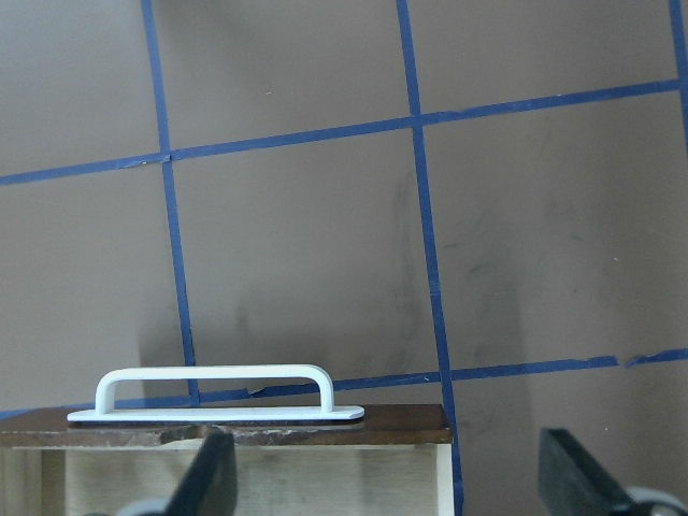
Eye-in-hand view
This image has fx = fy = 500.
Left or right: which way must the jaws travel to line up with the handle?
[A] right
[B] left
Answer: [B] left
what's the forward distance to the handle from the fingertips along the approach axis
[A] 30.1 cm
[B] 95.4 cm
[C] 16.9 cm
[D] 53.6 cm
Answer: [C] 16.9 cm
